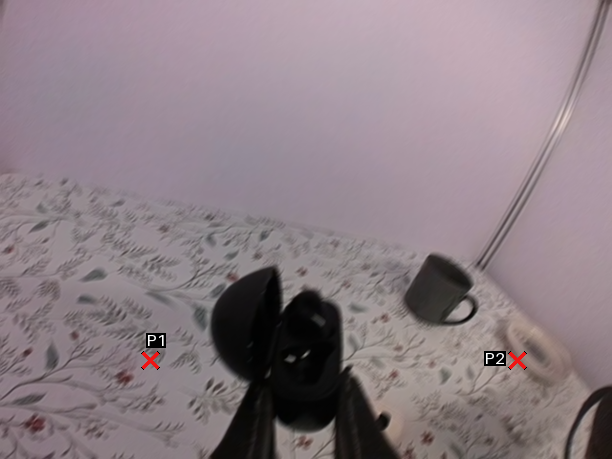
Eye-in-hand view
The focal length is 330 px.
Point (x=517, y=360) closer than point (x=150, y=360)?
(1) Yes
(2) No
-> (2) No
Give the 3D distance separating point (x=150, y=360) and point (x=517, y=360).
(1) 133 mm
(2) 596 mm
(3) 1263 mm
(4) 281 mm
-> (2) 596 mm
